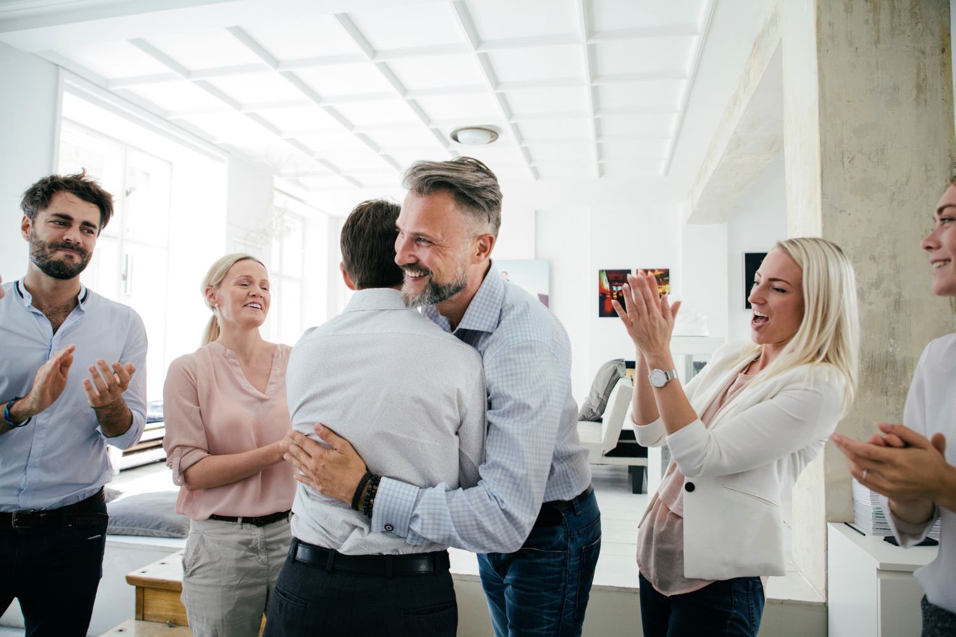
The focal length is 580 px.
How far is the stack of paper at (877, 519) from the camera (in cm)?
224.0
